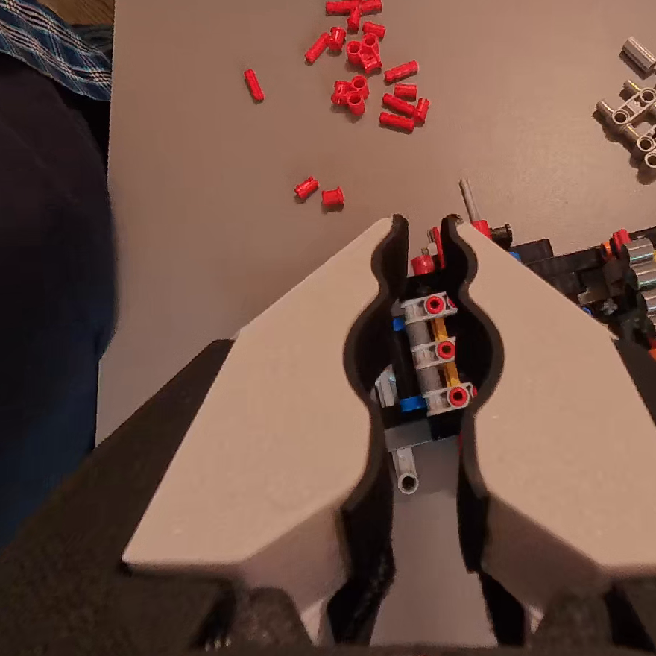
quick q: the point at [178, 422] farther from cam than the point at [184, 275]?
[1] Yes [2] No
[2]
How much distance separates the camera from the point at [628, 349]?
[1] 14.5 cm [2] 8.7 cm
[2]
The point at [320, 589] or the point at [244, 151]: which one is nearer the camera?
[1] the point at [320, 589] [2] the point at [244, 151]
[1]
distance from camera to the point at [84, 261]?
[1] 25.9 cm [2] 12.9 cm
[1]
How far into the scene is the point at [641, 356], counting from the camera?
[1] 4.3 cm [2] 8.6 cm [3] 17.3 cm
[2]
Estimate the real-world distance between the point at [244, 151] and the point at [184, 275].
[1] 6.1 cm [2] 3.7 cm
[1]
